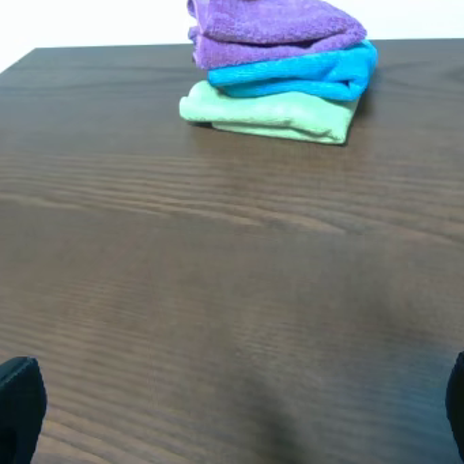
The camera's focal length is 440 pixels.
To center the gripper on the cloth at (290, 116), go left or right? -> right
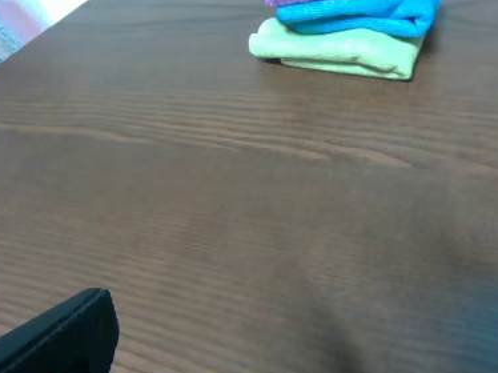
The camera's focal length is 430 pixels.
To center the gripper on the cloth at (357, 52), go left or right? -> right
